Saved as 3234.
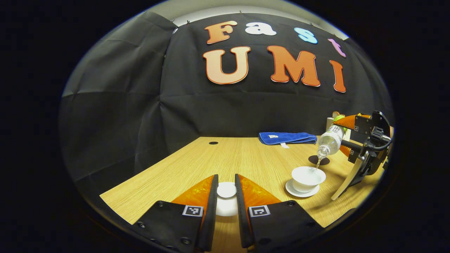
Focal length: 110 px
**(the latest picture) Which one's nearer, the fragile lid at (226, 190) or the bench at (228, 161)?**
The fragile lid.

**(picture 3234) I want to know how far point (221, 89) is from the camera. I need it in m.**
Roughly 0.668 m.

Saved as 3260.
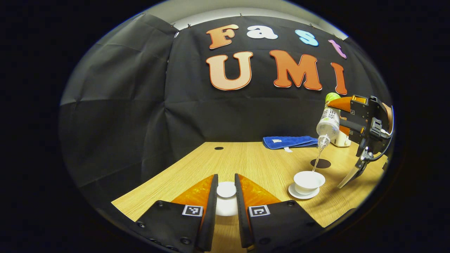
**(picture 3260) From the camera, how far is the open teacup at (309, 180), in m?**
Roughly 0.183 m.

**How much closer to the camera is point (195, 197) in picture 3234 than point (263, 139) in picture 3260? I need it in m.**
0.628 m.

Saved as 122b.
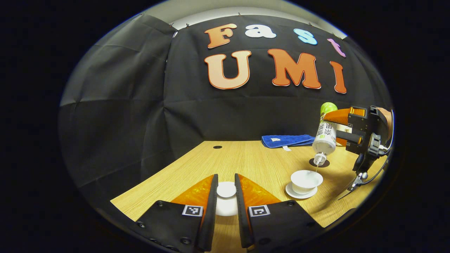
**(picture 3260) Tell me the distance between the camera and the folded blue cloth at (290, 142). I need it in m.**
Roughly 0.599 m.

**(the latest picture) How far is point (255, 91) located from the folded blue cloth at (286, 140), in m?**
Roughly 0.390 m.

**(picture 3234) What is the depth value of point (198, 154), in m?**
Roughly 0.482 m.

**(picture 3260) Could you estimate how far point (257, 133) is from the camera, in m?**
Roughly 0.725 m.

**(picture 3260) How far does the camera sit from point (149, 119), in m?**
Roughly 0.536 m.

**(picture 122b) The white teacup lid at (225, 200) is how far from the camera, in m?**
Roughly 0.091 m.

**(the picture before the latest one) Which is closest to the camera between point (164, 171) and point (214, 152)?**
Point (164, 171).

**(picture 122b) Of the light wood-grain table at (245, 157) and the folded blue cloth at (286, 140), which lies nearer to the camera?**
The light wood-grain table.

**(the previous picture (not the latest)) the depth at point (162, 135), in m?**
Roughly 0.637 m.

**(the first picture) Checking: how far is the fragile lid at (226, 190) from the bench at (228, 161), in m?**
Roughly 0.313 m.

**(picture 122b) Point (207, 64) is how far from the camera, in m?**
Roughly 0.652 m.

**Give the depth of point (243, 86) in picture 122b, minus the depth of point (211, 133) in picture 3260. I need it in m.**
-0.141 m.

